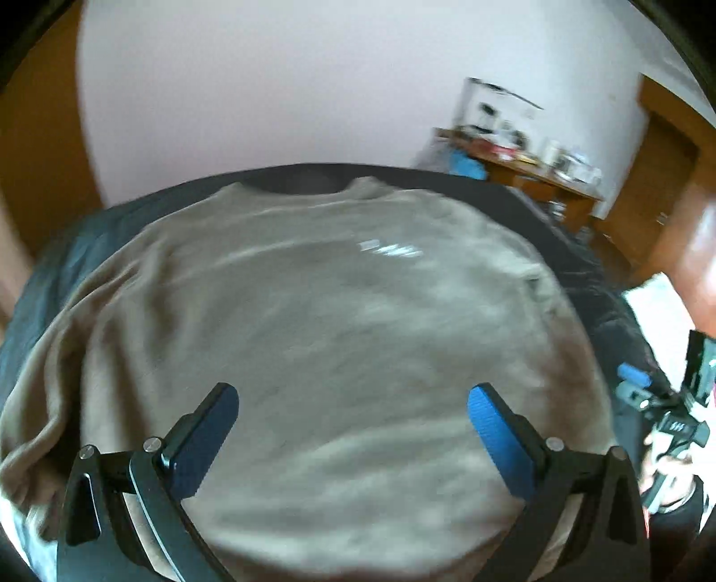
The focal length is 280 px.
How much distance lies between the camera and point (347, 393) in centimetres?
21.3

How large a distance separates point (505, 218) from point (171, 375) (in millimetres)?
614

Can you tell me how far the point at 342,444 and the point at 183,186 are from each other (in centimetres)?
49.4

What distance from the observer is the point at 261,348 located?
22.7cm

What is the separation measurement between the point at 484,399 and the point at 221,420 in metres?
0.099

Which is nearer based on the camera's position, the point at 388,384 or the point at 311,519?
the point at 311,519

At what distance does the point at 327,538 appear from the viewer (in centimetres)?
13.9

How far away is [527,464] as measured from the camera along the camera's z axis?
0.061 meters

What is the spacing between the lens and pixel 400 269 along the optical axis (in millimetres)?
311

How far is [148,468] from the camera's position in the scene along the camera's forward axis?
4.9cm

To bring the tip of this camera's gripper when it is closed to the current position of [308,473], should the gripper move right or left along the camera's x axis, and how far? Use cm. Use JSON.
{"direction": "left", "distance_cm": 3.4}

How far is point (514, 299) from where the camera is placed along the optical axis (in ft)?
1.013

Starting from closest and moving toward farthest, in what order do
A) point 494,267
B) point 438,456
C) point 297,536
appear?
point 297,536 < point 438,456 < point 494,267

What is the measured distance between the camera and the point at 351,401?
0.687ft

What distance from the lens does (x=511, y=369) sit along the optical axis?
0.823ft

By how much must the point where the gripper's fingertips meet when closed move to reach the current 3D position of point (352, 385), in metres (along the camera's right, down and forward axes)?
(-0.003, 0.029, 0.088)

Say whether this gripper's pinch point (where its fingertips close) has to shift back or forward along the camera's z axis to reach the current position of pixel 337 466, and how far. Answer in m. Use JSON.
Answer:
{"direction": "forward", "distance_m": 0.045}

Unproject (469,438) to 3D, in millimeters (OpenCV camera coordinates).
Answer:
(94, 112, 201)

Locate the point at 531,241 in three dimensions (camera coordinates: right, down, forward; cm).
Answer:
(35.2, -13.0, 47.0)

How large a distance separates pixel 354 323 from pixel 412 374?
7.1 centimetres

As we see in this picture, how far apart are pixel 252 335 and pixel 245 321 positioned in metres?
0.017

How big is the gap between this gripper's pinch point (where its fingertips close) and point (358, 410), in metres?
0.088

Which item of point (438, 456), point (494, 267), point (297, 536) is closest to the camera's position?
point (297, 536)

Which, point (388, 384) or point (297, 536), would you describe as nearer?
point (297, 536)

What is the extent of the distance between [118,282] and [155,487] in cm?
30.1

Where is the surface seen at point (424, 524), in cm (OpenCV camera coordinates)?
(5.0, 16.1, 15.2)

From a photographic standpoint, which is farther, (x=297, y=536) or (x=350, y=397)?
(x=350, y=397)
